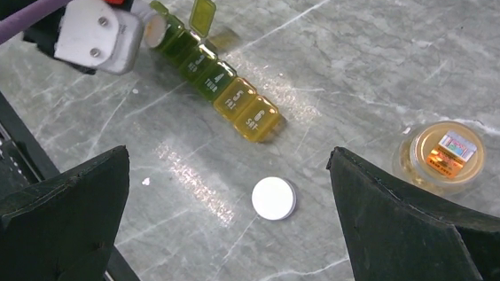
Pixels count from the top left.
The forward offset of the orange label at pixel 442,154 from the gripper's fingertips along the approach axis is 1.4 inches.
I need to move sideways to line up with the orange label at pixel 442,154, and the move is 5.0 inches to the right.
